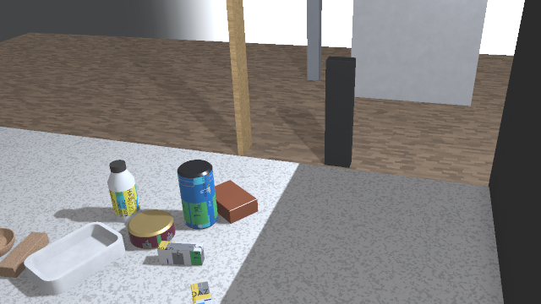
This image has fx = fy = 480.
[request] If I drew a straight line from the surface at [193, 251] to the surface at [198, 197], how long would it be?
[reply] roughly 111 mm
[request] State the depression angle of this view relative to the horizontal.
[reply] roughly 27°
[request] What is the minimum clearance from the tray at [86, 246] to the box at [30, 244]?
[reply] roughly 15 mm
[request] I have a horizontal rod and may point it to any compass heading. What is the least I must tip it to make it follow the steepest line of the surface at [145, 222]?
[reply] roughly 0°
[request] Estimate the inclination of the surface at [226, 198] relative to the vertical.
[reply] roughly 90°
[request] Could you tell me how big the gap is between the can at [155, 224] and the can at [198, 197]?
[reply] roughly 23 mm
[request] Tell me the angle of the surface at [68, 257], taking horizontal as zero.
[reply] roughly 0°
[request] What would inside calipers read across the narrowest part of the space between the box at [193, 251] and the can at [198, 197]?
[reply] roughly 76 mm
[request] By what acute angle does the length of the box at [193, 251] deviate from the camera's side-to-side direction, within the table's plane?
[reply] roughly 7°
